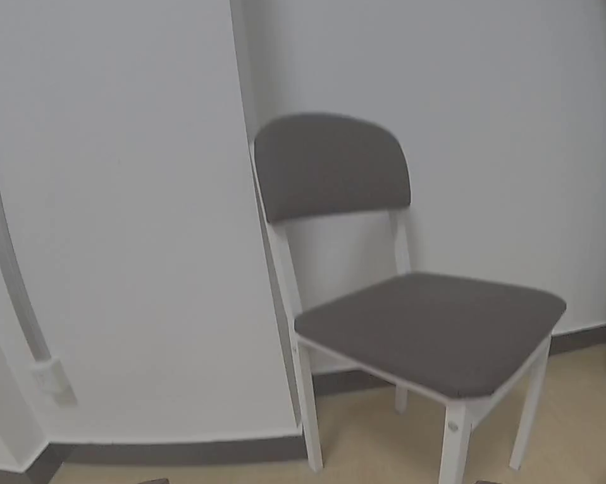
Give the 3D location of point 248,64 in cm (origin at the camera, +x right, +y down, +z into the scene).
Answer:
(-13.3, -44.5, 79.1)

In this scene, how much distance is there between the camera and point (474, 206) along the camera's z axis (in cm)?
91.6

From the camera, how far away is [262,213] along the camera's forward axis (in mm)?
638

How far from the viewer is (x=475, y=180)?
0.91m

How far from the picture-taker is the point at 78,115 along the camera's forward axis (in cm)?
61.4

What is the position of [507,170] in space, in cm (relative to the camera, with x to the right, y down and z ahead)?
(60.9, -24.2, 90.2)

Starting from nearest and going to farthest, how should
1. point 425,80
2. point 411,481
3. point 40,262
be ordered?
point 411,481
point 40,262
point 425,80

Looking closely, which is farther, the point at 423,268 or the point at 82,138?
the point at 423,268

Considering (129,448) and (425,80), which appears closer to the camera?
(129,448)

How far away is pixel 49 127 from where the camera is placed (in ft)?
2.02

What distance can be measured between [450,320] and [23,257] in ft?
3.05

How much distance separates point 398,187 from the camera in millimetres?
741

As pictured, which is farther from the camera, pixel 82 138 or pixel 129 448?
pixel 129 448

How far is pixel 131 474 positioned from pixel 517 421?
1.12 metres

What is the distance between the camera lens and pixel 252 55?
862 mm

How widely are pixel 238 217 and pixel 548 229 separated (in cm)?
96.3

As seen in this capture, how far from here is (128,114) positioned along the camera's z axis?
61.5cm

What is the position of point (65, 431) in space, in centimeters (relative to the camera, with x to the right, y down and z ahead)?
(-72.3, 51.6, 73.0)

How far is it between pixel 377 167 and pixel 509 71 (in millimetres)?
610

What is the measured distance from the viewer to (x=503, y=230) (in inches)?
36.39

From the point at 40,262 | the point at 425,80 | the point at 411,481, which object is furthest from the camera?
the point at 425,80

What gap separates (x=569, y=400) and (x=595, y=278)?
49.0 cm

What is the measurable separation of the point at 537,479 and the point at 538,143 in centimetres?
95.4
